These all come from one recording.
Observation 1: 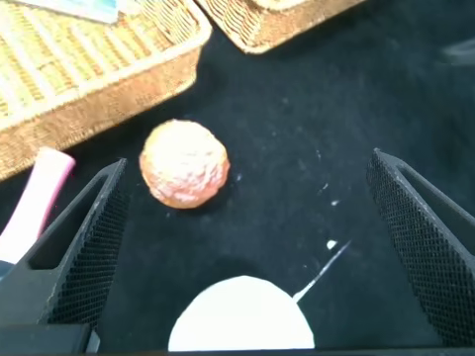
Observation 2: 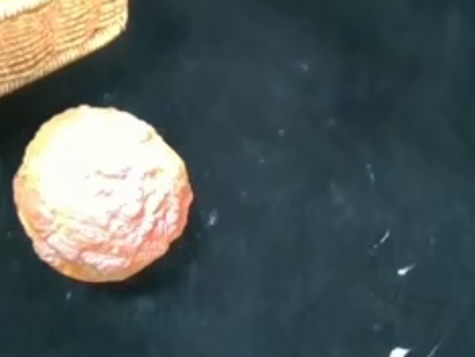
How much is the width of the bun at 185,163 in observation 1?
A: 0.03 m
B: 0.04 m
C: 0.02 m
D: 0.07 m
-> D
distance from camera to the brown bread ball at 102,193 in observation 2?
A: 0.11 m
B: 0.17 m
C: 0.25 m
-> C
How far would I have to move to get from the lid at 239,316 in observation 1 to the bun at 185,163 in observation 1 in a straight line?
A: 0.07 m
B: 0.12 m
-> B
